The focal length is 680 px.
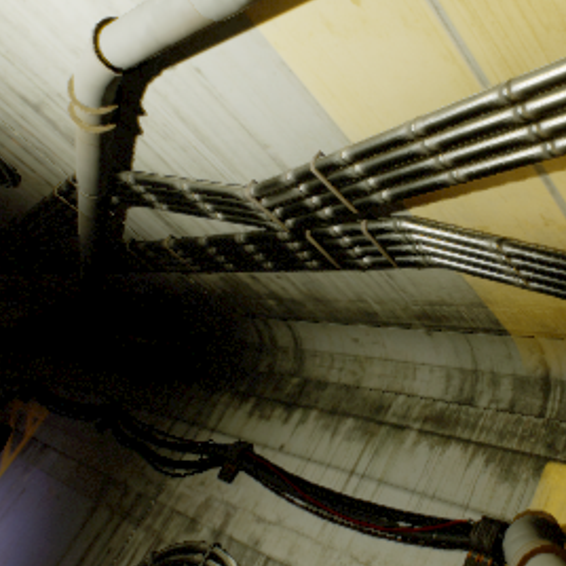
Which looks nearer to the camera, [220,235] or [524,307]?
[524,307]

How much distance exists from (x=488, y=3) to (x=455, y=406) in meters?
3.40

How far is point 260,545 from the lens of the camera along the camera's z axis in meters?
5.72

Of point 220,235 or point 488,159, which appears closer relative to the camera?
point 488,159

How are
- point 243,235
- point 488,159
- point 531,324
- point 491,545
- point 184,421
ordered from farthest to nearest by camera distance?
point 184,421 → point 243,235 → point 531,324 → point 491,545 → point 488,159

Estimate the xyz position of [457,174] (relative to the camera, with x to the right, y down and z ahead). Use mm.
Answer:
(884, -547, 3265)

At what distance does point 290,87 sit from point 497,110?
1.29 m

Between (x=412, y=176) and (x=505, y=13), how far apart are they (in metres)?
1.10

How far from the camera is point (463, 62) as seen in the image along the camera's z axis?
2.83m

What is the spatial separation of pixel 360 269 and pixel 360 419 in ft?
4.91

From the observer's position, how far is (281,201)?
14.8ft

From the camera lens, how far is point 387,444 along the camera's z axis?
5.42 m

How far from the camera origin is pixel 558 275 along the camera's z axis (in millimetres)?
3529

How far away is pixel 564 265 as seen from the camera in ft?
11.3

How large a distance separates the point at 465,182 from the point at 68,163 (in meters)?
4.24

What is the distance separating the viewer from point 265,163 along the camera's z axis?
14.9ft

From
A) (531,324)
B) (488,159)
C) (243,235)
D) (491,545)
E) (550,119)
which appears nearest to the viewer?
(550,119)

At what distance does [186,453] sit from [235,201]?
3.46m

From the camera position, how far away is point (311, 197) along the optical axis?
14.1ft

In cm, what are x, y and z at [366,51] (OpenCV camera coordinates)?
(41, -109, 313)

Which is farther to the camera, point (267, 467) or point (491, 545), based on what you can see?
point (267, 467)

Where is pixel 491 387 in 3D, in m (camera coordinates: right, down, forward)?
(1.60, 0.79, 4.96)

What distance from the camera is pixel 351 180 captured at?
385 centimetres
